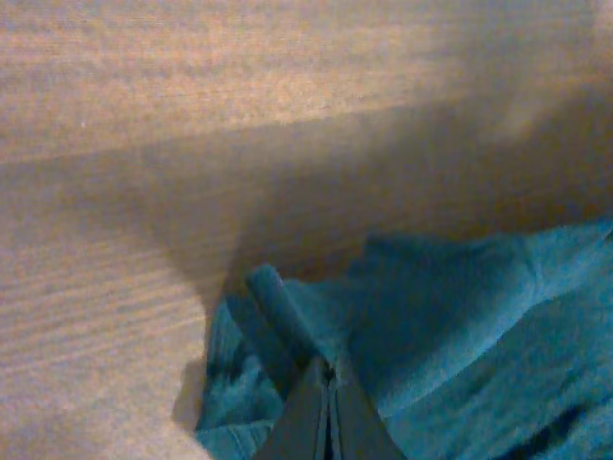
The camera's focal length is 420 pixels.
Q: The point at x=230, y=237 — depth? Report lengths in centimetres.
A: 25.1 cm.
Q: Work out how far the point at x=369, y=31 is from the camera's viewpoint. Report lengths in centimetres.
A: 29.4 cm.
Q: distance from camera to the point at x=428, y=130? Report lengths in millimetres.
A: 309 mm.
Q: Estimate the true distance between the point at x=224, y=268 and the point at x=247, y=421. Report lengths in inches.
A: 3.5 in.
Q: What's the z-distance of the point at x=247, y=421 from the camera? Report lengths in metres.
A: 0.241 m.
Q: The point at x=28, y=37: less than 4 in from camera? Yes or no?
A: No.
